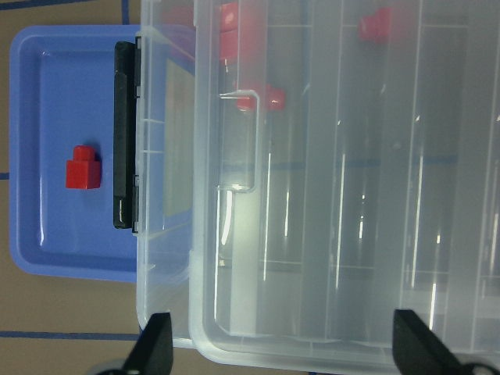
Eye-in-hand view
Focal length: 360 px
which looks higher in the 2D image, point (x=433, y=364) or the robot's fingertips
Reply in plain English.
In the 2D image, the robot's fingertips appear higher than point (x=433, y=364).
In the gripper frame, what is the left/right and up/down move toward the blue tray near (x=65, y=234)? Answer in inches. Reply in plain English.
The in-plane displacement from the gripper axis to the blue tray near (x=65, y=234) amounts to 10.7 in left and 1.7 in down.
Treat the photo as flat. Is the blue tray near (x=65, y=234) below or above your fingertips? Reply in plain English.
In the photo, the blue tray near (x=65, y=234) is above the fingertips.
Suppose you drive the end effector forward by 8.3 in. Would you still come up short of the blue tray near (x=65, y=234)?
Yes.
